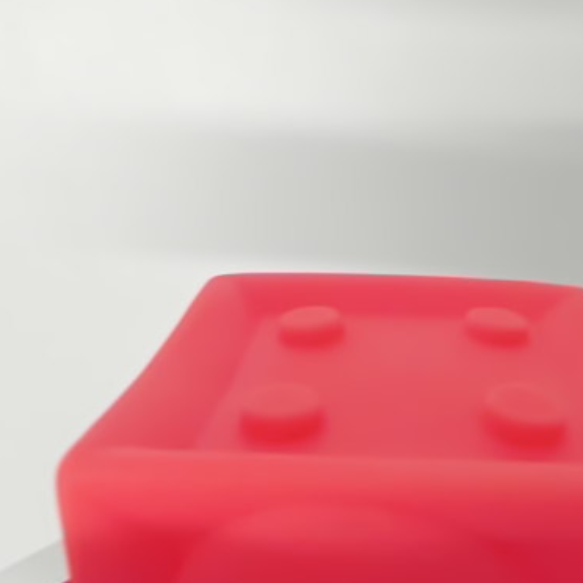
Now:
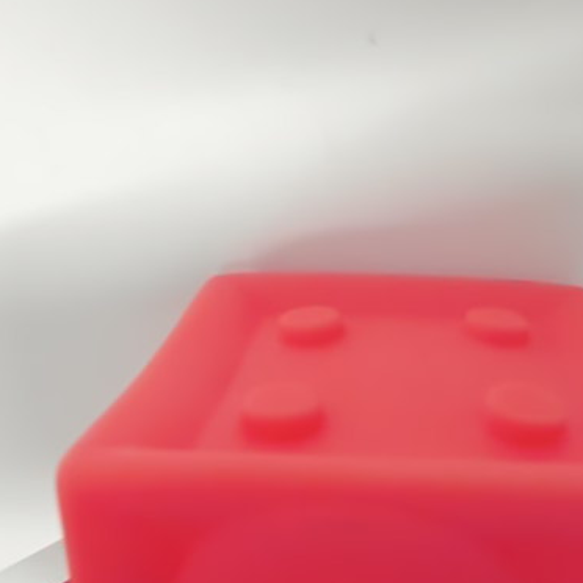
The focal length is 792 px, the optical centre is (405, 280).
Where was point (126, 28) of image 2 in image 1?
[287, 252]
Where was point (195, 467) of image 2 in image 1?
moved
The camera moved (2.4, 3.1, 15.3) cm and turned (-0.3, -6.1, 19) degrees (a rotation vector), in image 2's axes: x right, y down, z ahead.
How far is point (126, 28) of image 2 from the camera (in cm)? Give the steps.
Same point in image 1: (287, 252)
Lens distortion: small
With the camera's turn undone = (287, 252) rotated by (0.3, 6.1, -19) degrees = (367, 274)
Disparity in y = 274 − 28 = 246 px
Pixels from centre = 274 − 280 = -6 px
Depth = (focal length × move down − pixels from centre × move ahead) ÷ disparity = (792 × 3.1 − (-6) × 15.3) ÷ 246 = (2455.2 − (-91.8)) ÷ 246 = 2547 ÷ 246 = 10.4 cm
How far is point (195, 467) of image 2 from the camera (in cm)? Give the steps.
Same point in image 1: it moved, so can't triangulate
Depth ≈ 6.6 cm
